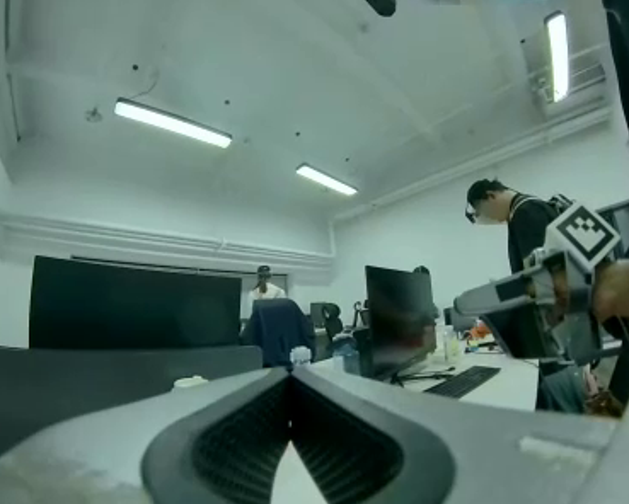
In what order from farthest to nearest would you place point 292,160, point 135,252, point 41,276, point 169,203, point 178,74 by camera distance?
point 292,160, point 169,203, point 135,252, point 178,74, point 41,276

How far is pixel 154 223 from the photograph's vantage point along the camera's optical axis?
2818 mm

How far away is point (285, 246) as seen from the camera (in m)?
4.12

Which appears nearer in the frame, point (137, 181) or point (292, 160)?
point (137, 181)

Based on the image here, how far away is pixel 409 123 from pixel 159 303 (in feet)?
11.56

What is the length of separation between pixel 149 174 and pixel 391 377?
347.5 cm

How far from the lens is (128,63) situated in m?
1.73

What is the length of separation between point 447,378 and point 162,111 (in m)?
2.74

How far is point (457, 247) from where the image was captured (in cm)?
325.0

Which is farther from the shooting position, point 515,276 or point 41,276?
point 41,276

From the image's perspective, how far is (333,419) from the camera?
7.7 centimetres

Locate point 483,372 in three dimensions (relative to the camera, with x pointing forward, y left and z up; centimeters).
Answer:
(91.2, -68.4, -48.3)

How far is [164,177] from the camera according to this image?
301.4 cm

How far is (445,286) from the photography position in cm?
327.8

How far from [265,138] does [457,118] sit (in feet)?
8.43

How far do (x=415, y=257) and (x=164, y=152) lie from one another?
12.461ft

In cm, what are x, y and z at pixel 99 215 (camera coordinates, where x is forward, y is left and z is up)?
(237.9, 250.3, 40.9)

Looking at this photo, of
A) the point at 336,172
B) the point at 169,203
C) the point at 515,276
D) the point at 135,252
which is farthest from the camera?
the point at 336,172

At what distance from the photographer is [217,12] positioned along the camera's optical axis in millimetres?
1552

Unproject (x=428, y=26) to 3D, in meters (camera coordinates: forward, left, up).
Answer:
(1.838, -1.137, 2.072)

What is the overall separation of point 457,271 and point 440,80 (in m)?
2.32

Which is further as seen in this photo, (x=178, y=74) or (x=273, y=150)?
(x=273, y=150)

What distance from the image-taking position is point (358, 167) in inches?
155.29
